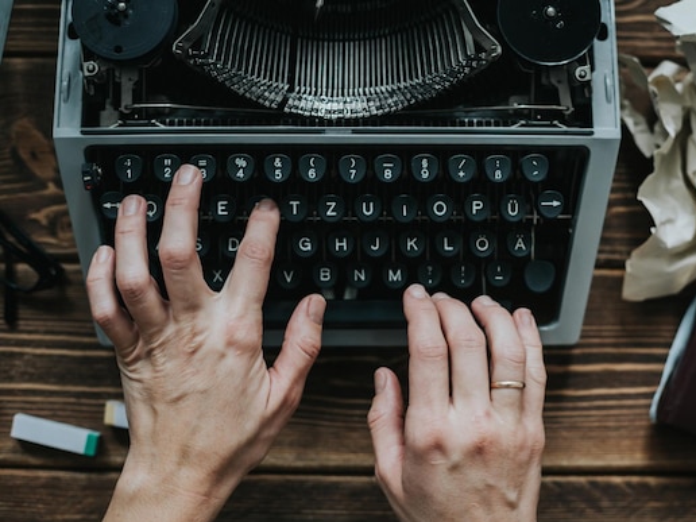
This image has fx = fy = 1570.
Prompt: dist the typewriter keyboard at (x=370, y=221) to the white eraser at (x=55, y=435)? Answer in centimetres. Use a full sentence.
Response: The distance from the typewriter keyboard at (x=370, y=221) to the white eraser at (x=55, y=435) is 21.3cm.

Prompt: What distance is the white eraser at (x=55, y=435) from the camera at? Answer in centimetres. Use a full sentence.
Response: From the lens, the white eraser at (x=55, y=435) is about 85.2cm away.

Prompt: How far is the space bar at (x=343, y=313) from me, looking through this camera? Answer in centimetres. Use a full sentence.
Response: The space bar at (x=343, y=313) is at a depth of 81.9cm.

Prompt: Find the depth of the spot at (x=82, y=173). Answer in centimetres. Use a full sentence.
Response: From the lens, the spot at (x=82, y=173) is about 77.8cm away.

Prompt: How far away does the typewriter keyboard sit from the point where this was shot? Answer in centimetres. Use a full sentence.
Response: The z-distance from the camera to the typewriter keyboard is 79.6cm.

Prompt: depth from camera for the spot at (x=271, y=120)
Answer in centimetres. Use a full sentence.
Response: Looking through the camera, the spot at (x=271, y=120) is about 78.9cm away.

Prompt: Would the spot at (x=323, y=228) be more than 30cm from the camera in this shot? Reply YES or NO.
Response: YES

